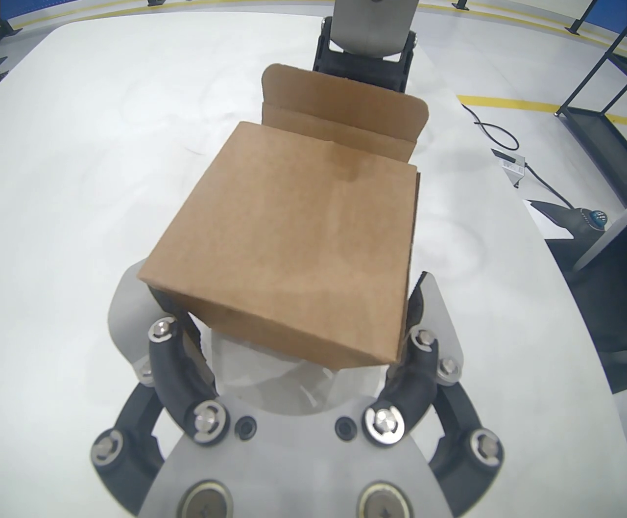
Distance from camera to the spot at pixel (186, 132): does it exceed 34 centimetres?
Answer:
No.
Let me know whether the spot at pixel (370, 358) is farther from the camera than 15 centimetres.
Answer:
No.
What's the camera depth reading for the spot at pixel (390, 244)? Use centimetres. Reply in plain English.
Answer:
The spot at pixel (390, 244) sits about 8.7 centimetres away.
Is the spot at pixel (132, 33) farther from the camera than the spot at pixel (80, 434), or is it the other way around? Reply in plain English.
Answer:
The spot at pixel (132, 33) is further.
Please report the distance between the lens and the spot at pixel (443, 314). Use centimetres. Reply in plain English.
Answer:
About 9.5 centimetres.
what depth is the spot at pixel (444, 89) at
Use centimetres. Reply in plain English.
Answer:
I'd estimate 29.1 centimetres.
